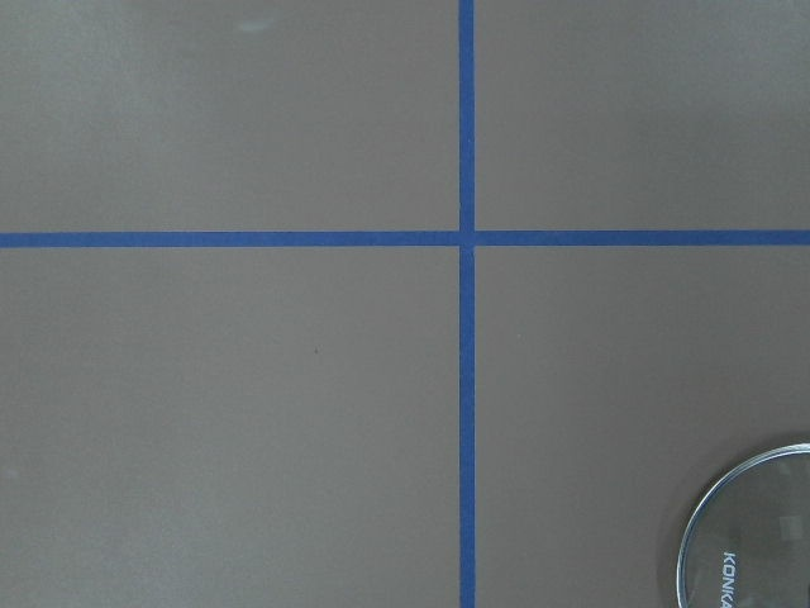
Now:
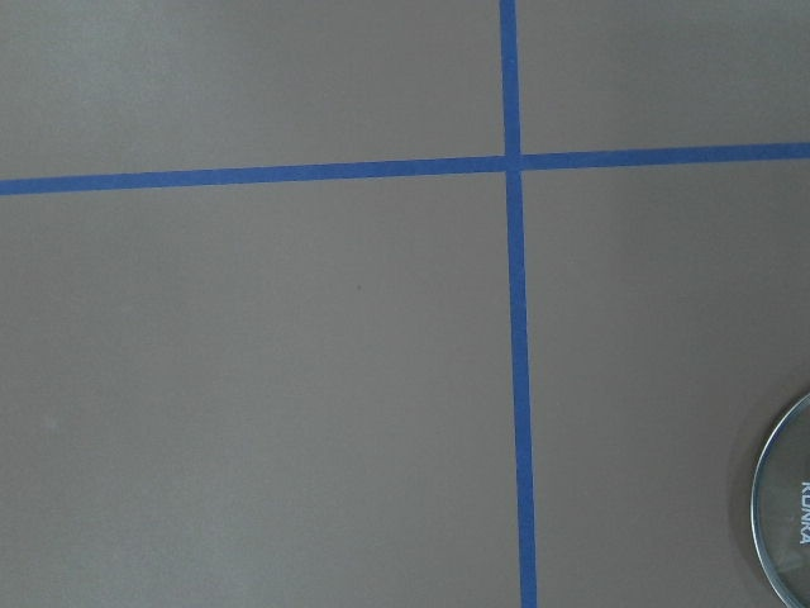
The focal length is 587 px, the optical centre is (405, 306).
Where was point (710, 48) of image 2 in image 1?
[655, 138]
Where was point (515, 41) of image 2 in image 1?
[473, 122]
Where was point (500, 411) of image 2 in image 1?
[447, 474]
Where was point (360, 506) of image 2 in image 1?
[310, 561]
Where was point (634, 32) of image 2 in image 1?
[585, 119]
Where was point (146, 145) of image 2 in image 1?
[114, 205]
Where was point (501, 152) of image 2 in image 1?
[456, 227]
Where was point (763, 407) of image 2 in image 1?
[693, 478]
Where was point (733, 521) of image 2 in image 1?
[662, 584]
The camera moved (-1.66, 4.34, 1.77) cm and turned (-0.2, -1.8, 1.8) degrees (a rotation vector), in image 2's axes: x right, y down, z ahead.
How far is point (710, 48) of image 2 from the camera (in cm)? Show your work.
Match in image 1: (655, 138)
Lens distortion: small
Corrected for the turn = (655, 138) rotated by (0.2, 1.8, -1.8) degrees = (672, 125)
Shift in y = 125 - 48 = 77 px
Pixels from centre = 125 - 306 = -181 px
Depth = (focal length * move down - pixels from centre * move ahead) / shift = (587 * 4.34 - (-181) * 1.77) / 77 = (2547.58 - (-320.37)) / 77 = 2867.95 / 77 = 37.2 cm
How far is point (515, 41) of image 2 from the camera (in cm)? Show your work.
Match in image 1: (473, 122)
Lens distortion: small
Corrected for the turn = (473, 122) rotated by (0.2, 1.8, -1.8) degrees = (486, 117)
Shift in y = 117 - 41 = 76 px
Pixels from centre = 117 - 306 = -189 px
Depth = (focal length * move down - pixels from centre * move ahead) / shift = (587 * 4.34 - (-189) * 1.77) / 76 = (2547.58 - (-334.53)) / 76 = 2882.11 / 76 = 37.9 cm
